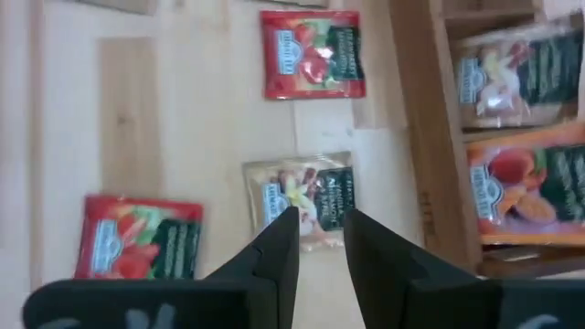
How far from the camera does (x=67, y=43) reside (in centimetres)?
19.8

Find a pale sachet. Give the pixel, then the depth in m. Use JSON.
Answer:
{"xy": [300, 192], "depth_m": 0.207}

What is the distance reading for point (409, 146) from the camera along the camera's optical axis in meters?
0.224

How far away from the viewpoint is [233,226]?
20.3cm

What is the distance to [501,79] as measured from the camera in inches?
7.35

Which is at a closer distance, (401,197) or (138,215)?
(138,215)

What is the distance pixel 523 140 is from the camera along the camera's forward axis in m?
0.175

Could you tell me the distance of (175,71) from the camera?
0.206 m

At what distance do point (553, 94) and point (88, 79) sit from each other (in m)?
0.294

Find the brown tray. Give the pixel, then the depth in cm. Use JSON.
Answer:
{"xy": [424, 136], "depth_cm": 20.5}

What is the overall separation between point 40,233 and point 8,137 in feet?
0.214

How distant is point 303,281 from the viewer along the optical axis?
0.206 metres

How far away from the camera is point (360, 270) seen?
8.7 centimetres

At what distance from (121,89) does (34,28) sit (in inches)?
2.68

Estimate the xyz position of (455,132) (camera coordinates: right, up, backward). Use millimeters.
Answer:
(98, 21, -178)

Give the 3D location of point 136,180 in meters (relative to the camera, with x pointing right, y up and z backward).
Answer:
(-0.105, -0.009, -0.197)

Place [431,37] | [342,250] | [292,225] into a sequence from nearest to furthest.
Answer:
[292,225] < [431,37] < [342,250]

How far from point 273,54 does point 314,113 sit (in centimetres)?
5.1
